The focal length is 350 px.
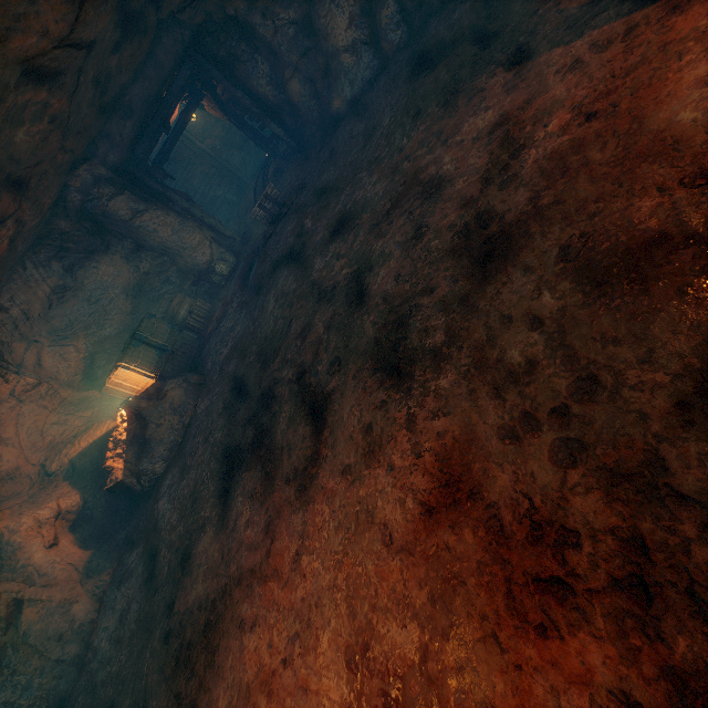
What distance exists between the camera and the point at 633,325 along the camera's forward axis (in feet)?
7.28

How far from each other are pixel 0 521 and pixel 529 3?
554 inches

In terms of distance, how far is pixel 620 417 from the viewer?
2055mm

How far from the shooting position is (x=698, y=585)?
1575 mm

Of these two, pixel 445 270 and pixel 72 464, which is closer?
pixel 445 270

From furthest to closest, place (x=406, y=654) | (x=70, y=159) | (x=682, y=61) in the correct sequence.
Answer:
1. (x=70, y=159)
2. (x=682, y=61)
3. (x=406, y=654)

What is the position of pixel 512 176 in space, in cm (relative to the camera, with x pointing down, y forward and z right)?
(-194, 388, 174)

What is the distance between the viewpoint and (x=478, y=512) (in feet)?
8.27

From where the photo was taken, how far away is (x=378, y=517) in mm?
3141

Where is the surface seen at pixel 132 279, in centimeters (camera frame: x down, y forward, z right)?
(-263, 1248, -782)

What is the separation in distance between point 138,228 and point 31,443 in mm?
7249

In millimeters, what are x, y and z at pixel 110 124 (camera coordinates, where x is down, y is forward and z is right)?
(-6758, 10422, -7181)

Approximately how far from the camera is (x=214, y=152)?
1931cm

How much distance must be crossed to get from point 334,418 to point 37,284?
11.4 m

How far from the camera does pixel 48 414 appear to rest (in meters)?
10.7

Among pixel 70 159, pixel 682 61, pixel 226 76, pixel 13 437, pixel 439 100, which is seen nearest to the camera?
pixel 682 61

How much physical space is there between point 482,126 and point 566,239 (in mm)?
2714

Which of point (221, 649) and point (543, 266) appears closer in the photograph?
point (543, 266)

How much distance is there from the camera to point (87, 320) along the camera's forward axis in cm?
1185

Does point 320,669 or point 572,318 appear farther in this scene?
point 320,669

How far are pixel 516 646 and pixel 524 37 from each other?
695cm

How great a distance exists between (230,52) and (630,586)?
50.0 ft

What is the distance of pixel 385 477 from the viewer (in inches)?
128
